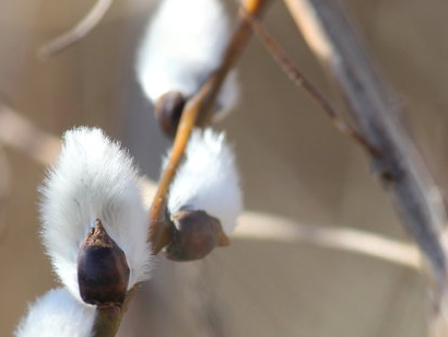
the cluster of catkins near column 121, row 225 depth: 12.6 centimetres
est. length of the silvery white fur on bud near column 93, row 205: 1.4 centimetres
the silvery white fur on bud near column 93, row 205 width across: 0.9 centimetres
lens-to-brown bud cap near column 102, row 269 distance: 12.4 centimetres
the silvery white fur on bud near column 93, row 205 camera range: 12.6 centimetres
